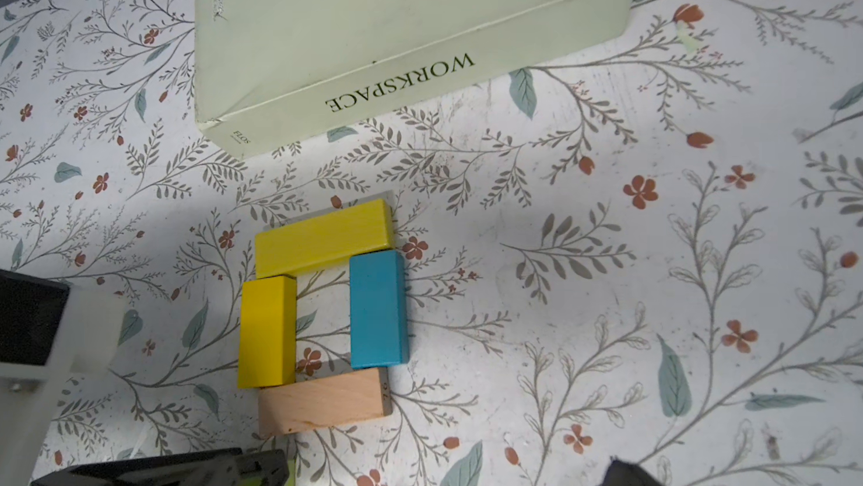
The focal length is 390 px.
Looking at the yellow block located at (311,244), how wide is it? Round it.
Around 0.03 metres across.
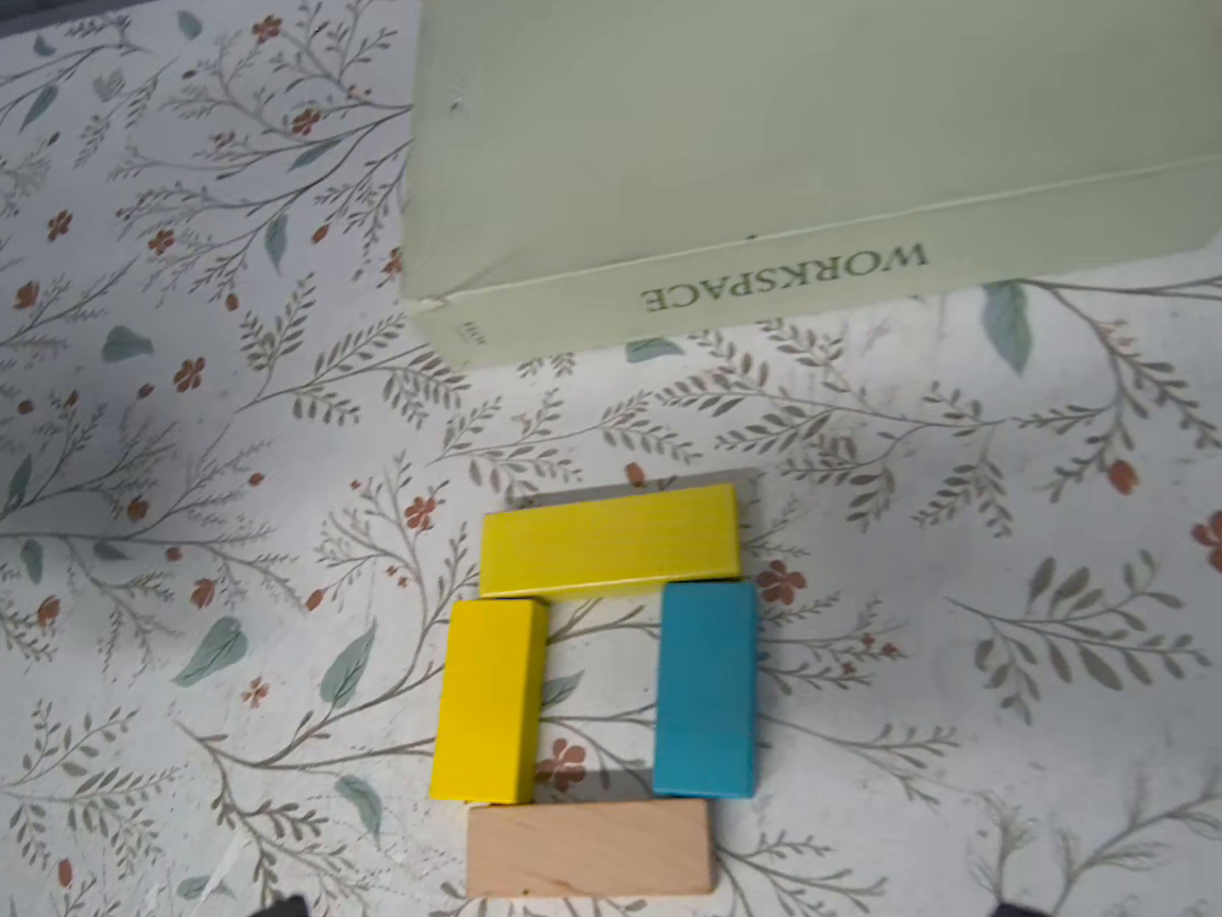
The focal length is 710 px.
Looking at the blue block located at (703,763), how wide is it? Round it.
Around 0.03 metres across.
